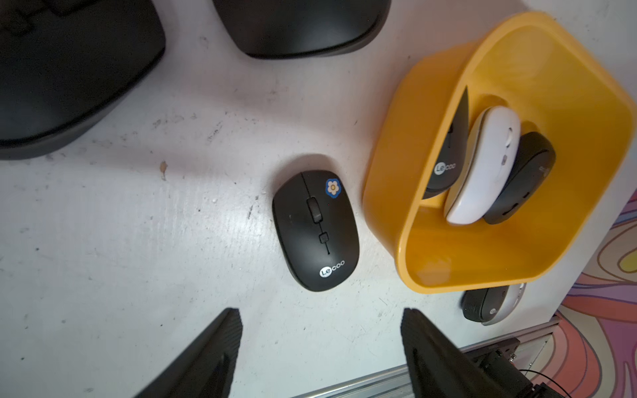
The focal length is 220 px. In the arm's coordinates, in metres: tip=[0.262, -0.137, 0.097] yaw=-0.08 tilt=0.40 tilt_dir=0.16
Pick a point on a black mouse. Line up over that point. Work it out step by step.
Black mouse: at (315, 223)
Going straight down, the gripper lands at: (282, 240)
Gap right in the image: about 0.023 m
Gap up in the image: about 0.010 m
Image right, in the arm's axes = (cos(yaw), sin(yaw)) = (cos(-0.08), sin(-0.08)) = (0.997, -0.080)
Image up, in the arm's axes = (-sin(yaw), cos(yaw)) = (0.080, 0.997)
Move = gap right * image right + gap up * image up = 0.023 * (0.997, -0.080) + 0.010 * (0.080, 0.997) = (0.024, 0.008) m
Goal = tip + move = (0.262, -0.137) + (0.024, 0.008) = (0.286, -0.129) m
Length of the move = sqrt(0.024^2 + 0.008^2) = 0.025 m
Lined up already (within 0.02 m)? 0.025 >= 0.02, so no
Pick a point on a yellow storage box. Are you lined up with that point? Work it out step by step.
Yellow storage box: at (529, 69)
Going straight down, the gripper lands at: (282, 240)
Gap right in the image: about 0.178 m
Gap up in the image: about 0.102 m
Image right, in the arm's axes = (cos(yaw), sin(yaw)) = (cos(-0.08), sin(-0.08)) = (0.997, -0.080)
Image up, in the arm's axes = (-sin(yaw), cos(yaw)) = (0.080, 0.997)
Move = gap right * image right + gap up * image up = 0.178 * (0.997, -0.080) + 0.102 * (0.080, 0.997) = (0.186, 0.087) m
Goal = tip + move = (0.262, -0.137) + (0.186, 0.087) = (0.448, -0.050) m
Length of the move = sqrt(0.186^2 + 0.087^2) = 0.205 m
Lined up (within 0.02 m)? 0.205 >= 0.02, so no
